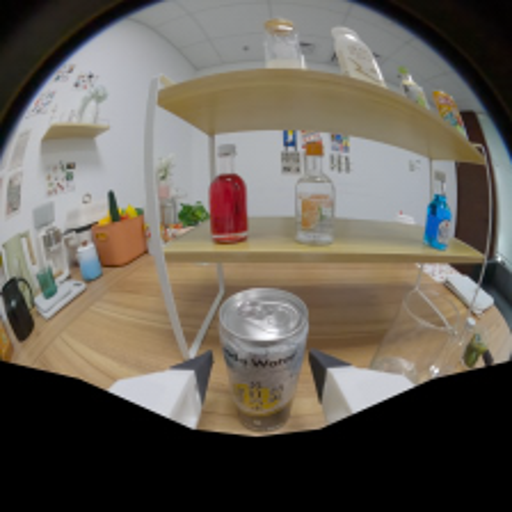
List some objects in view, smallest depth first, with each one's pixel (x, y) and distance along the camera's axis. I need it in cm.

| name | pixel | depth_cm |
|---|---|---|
| silver soda water can | [261, 330] | 9.9 |
| two-tier wooden shelf | [259, 99] | 16.6 |
| clear glass bottle | [314, 193] | 16.7 |
| red liquid bottle | [227, 190] | 17.8 |
| orange basket | [122, 243] | 54.2 |
| glass jar | [168, 209] | 59.8 |

